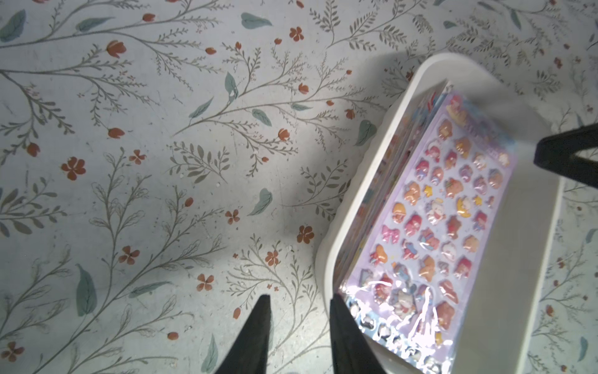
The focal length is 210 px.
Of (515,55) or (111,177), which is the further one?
(515,55)

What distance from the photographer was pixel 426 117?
0.193 metres

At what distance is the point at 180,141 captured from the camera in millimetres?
186

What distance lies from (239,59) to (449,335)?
28.7 cm

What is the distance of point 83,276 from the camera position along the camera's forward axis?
0.517 ft

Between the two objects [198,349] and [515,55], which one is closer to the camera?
[198,349]

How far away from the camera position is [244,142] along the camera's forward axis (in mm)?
197

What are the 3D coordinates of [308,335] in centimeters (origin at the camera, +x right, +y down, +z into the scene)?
(0.8, 12.1, 18.3)

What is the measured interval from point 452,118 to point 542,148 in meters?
0.079

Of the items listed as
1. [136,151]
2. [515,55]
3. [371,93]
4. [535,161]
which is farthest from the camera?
[515,55]

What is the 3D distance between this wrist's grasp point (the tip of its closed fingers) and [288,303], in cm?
10.0

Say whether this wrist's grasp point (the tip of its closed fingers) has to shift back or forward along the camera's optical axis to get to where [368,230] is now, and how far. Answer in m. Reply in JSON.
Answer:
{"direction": "forward", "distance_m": 0.064}

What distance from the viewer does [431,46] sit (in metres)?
0.262

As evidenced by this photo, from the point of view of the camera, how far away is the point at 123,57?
18.7 centimetres

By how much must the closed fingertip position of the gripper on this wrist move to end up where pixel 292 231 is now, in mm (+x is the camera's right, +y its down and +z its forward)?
(-5, -12, 99)

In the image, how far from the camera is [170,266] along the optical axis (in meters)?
0.170

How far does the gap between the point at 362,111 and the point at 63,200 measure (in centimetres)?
27.4

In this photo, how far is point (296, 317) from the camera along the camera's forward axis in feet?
0.601

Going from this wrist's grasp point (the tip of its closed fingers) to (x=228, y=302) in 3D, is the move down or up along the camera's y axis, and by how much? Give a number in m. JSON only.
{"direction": "down", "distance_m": 0.040}

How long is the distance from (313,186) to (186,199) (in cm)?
11.4

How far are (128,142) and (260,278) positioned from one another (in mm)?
156

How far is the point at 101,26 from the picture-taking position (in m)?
0.187

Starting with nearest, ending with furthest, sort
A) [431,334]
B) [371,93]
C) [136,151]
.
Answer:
[431,334] < [136,151] < [371,93]

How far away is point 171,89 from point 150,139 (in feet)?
0.157

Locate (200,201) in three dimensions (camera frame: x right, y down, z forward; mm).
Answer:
(-85, 12, 182)

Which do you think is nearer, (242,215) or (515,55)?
(242,215)

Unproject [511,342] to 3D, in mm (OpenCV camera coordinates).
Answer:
(162, 111, 159)
